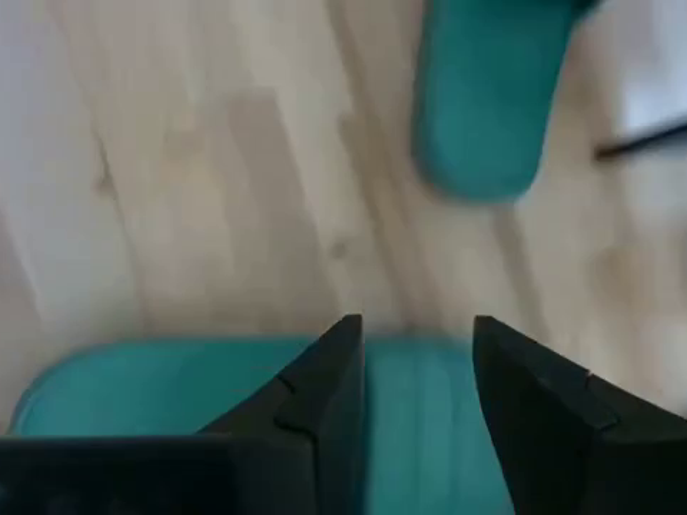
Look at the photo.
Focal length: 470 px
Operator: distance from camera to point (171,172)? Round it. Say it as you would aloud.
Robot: Twenty-three centimetres.
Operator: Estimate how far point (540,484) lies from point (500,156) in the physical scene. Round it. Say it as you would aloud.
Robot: Twenty-four centimetres.
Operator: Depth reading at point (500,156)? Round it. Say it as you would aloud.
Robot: Twenty-eight centimetres.
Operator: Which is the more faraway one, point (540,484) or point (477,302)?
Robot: Point (477,302).
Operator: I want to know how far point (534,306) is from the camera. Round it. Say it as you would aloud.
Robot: Twenty-nine centimetres.
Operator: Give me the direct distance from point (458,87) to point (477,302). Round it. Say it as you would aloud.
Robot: Thirteen centimetres.
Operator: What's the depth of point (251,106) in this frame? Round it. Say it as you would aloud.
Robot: Twenty-four centimetres.
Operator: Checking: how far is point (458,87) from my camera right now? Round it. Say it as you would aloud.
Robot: Twenty-seven centimetres.
